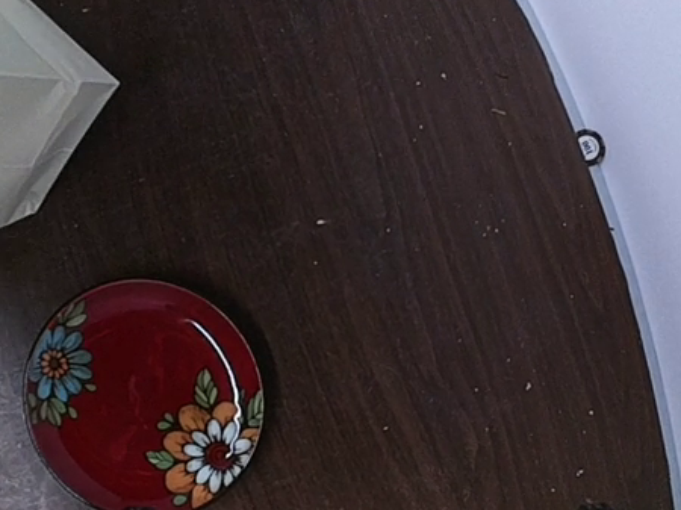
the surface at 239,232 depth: 35.3 cm
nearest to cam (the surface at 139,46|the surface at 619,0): the surface at 139,46
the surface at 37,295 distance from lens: 30.2 cm
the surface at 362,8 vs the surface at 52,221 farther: the surface at 362,8
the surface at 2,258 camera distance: 29.7 cm
